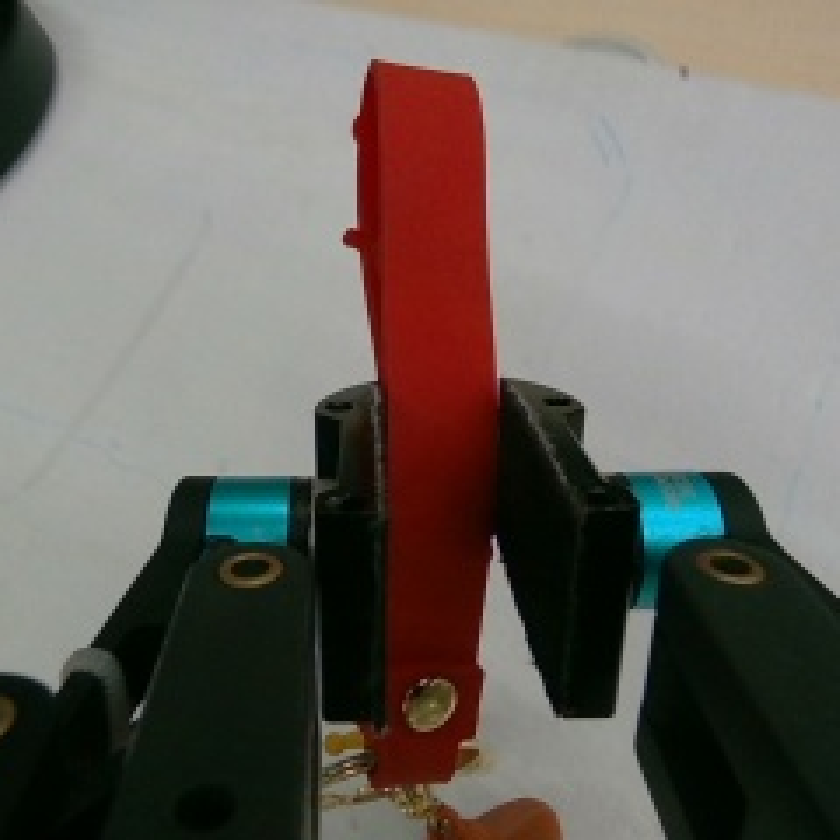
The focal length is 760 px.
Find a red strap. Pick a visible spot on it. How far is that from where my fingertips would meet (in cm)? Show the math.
Where the fingertips would meet: at (422, 477), depth ≈ 11.2 cm
Red strap: at (418, 236), depth ≈ 9.4 cm
Ahead = object depth - fingertip depth = 9.4 - 11.2 = -1.8 cm
Right of the fingertips ≈ -0.2 cm
Down from the fingertips ≈ -3.1 cm
Distance = √(ahead² + right² + down²) = √((-1.8)² + (-0.2)² + (-3.1)²) = 3.6 cm
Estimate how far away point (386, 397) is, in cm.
9.4
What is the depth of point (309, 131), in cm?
28.0
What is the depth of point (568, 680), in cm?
8.0
